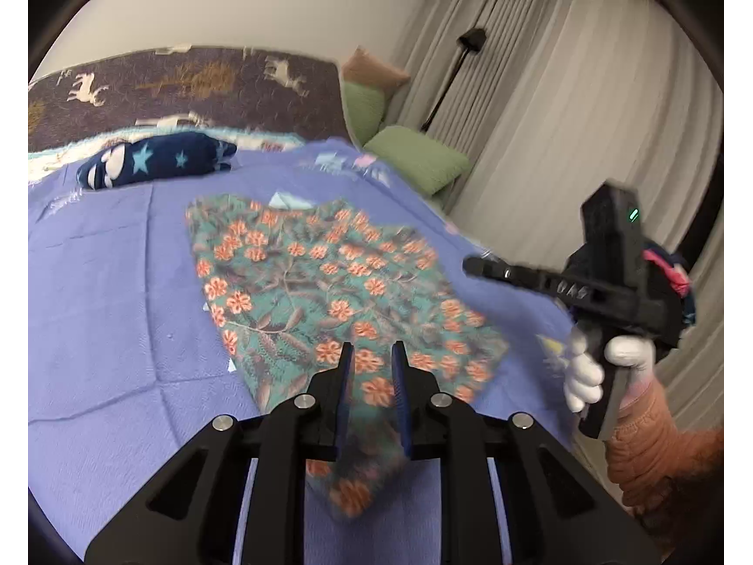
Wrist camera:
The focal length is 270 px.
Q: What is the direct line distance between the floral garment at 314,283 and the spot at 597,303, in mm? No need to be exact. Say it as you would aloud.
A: Two hundred seventeen millimetres
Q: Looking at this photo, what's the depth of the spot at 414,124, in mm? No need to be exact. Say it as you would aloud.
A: One thousand three hundred seventy-five millimetres
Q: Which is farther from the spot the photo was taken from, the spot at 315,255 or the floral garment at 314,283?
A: The spot at 315,255
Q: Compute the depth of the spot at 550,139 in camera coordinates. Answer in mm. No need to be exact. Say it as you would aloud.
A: Eight hundred eighty-five millimetres
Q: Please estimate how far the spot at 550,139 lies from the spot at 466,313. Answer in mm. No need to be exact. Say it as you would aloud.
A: One thousand one hundred seventy-three millimetres
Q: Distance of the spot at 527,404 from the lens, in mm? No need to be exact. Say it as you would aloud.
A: Two hundred eight millimetres
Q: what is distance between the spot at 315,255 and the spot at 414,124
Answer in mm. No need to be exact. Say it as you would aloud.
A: One thousand four hundred sixty-nine millimetres
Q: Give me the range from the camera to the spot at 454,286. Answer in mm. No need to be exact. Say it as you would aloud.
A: Three hundred thirty-one millimetres
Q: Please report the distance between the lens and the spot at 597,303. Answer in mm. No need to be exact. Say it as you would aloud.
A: One hundred thirty millimetres
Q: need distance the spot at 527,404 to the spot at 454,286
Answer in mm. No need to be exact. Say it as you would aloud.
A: One hundred seventy-three millimetres
